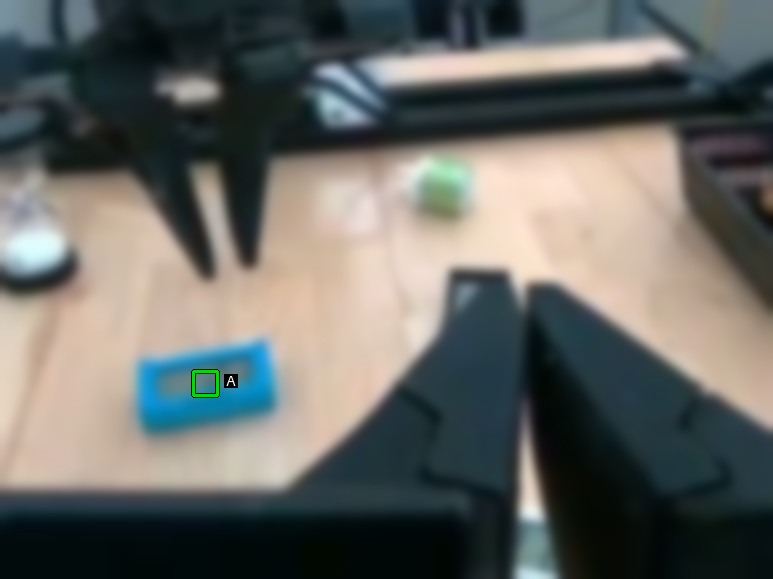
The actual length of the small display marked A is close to 6.4 cm.
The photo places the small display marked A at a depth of 41.3 cm.
